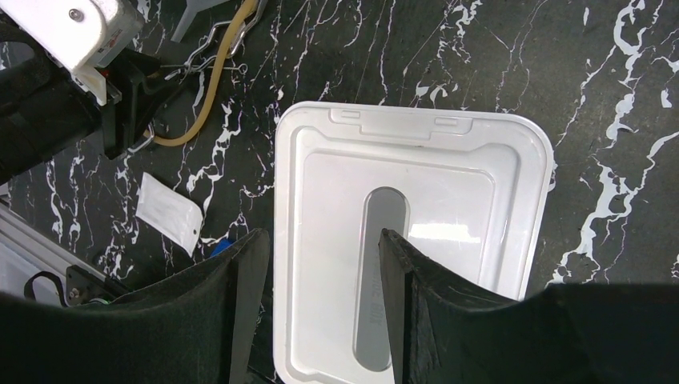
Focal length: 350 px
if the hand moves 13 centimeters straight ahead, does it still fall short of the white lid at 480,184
No

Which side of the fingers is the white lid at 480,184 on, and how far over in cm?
10.9 centimeters right

